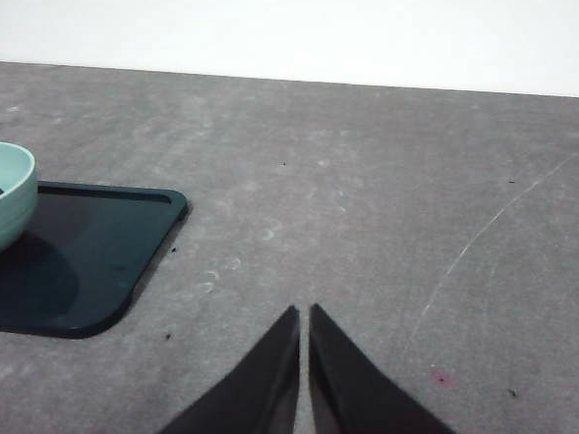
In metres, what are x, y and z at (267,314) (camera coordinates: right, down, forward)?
(-0.014, 0.062, 0.280)

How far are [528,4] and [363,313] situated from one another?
0.53 metres

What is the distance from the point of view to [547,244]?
1.118 ft

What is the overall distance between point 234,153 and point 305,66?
0.27 meters

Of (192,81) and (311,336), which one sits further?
(192,81)

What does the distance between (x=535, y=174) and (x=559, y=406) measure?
10.76 inches

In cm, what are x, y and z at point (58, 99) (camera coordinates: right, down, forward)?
(-30.6, -15.6, 59.9)

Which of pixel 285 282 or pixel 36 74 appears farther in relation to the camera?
pixel 36 74

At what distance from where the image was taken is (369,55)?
0.65 meters

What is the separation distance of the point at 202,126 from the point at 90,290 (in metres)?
0.28

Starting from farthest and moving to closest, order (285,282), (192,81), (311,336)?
(192,81) → (285,282) → (311,336)

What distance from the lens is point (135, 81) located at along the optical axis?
0.66m

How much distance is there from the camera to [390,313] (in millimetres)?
281

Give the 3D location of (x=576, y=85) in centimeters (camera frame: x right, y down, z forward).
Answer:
(40.8, -18.7, 62.1)

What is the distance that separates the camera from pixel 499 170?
443 millimetres

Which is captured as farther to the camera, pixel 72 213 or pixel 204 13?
pixel 204 13

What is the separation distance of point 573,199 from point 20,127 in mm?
589

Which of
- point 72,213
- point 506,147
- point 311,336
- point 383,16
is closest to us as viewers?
point 311,336

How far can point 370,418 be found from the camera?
0.07 m

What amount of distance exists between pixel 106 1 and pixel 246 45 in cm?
21.6

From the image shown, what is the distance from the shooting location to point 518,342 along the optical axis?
0.26 metres

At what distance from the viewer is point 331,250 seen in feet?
1.10

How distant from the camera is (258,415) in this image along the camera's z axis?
0.236 feet
